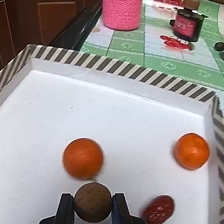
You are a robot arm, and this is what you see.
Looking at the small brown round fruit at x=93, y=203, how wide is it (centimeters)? 2.0
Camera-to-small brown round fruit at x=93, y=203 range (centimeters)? 10.9
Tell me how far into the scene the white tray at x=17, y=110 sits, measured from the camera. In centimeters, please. 21.2
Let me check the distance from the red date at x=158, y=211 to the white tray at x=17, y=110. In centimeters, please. 16.2
